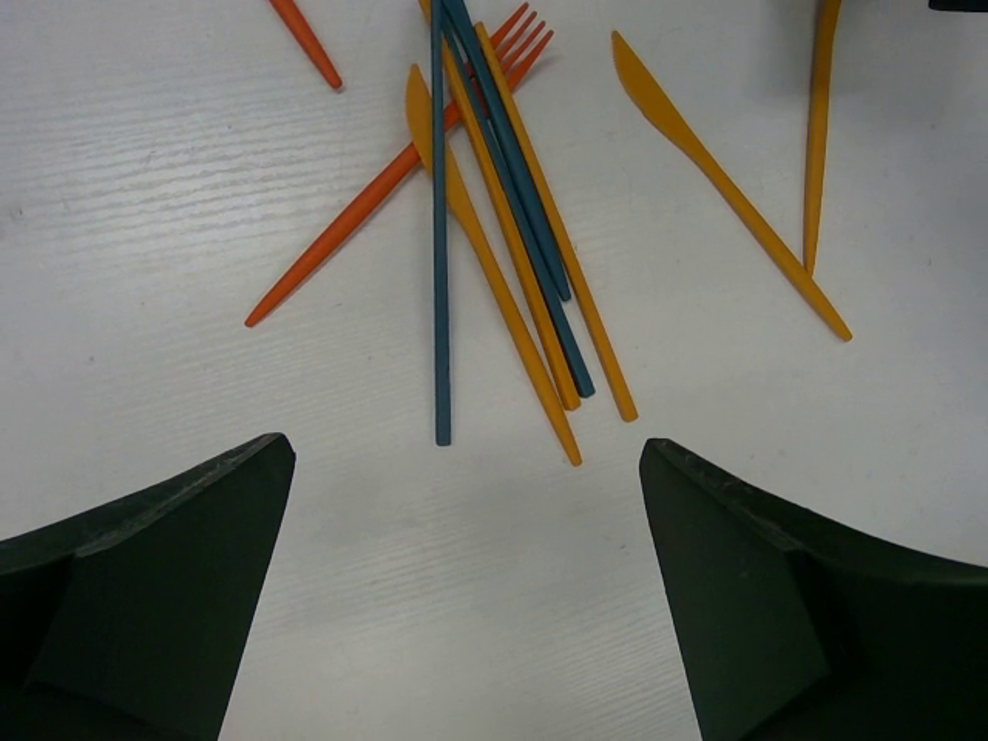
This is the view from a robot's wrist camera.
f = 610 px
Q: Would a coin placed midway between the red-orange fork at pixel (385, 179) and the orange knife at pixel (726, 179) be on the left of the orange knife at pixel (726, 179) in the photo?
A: Yes.
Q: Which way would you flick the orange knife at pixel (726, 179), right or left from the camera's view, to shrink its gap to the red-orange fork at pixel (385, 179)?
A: Left.
